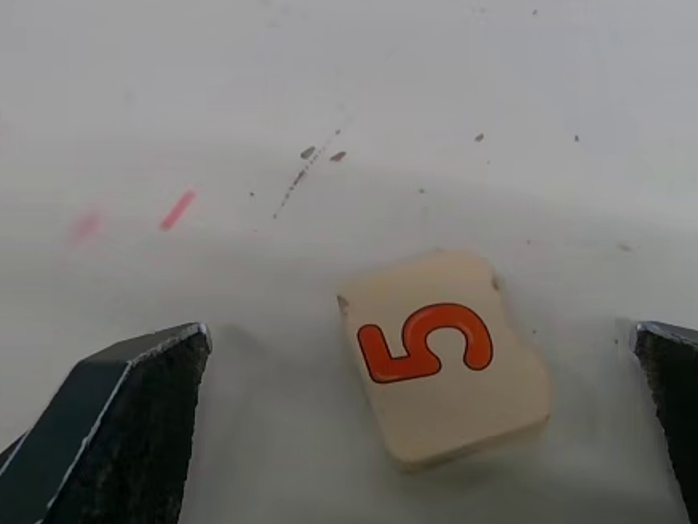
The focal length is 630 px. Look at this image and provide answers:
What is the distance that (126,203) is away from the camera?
131 millimetres

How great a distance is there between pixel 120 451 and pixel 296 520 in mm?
29

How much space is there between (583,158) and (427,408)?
0.221ft

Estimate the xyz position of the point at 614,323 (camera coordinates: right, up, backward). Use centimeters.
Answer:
(4.4, -1.0, -10.2)

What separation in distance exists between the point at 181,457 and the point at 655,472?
0.07 m

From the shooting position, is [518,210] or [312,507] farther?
[518,210]

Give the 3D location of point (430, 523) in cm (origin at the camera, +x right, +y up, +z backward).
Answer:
(1.1, -3.6, -8.4)

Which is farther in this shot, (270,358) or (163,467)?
(270,358)

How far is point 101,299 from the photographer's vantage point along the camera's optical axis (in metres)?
0.12

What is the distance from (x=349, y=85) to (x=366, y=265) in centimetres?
5.7

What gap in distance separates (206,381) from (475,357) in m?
0.04

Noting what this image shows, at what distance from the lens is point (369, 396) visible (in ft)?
0.32

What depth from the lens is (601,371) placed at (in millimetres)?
96

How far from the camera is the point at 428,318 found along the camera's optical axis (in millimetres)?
104

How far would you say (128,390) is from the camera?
0.07m

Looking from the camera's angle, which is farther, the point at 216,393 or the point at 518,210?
the point at 518,210

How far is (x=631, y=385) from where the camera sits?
0.10 meters

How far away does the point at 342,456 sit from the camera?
0.09 m

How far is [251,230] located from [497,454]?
0.209 ft

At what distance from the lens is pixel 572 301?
0.11 meters

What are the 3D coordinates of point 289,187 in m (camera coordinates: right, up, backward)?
(-0.012, 0.015, -0.131)
